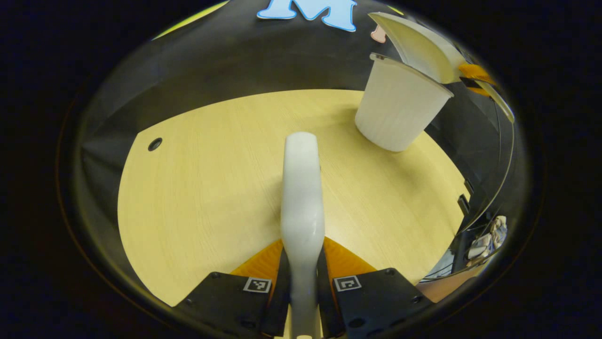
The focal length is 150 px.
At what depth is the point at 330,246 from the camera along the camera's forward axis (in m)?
0.12

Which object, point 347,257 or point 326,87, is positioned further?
point 326,87

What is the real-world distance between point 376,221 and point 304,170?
0.741 feet

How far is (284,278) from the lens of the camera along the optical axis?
7.6cm

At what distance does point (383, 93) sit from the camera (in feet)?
0.89

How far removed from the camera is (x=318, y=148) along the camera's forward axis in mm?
346

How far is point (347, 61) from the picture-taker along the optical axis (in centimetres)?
43.4

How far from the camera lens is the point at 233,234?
209mm

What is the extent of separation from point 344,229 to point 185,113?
0.61 m

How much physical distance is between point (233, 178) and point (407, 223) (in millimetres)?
393

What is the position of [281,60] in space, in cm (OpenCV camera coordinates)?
(-6.6, -41.1, 36.1)

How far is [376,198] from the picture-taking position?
28.7cm

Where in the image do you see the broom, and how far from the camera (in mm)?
(302, 188), 124 mm

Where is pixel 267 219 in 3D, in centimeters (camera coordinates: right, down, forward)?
(-5.7, 9.4, 23.6)

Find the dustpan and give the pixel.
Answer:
(418, 44)

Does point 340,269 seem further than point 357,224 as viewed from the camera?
No

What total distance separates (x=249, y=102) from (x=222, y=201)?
0.37m

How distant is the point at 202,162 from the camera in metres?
0.28
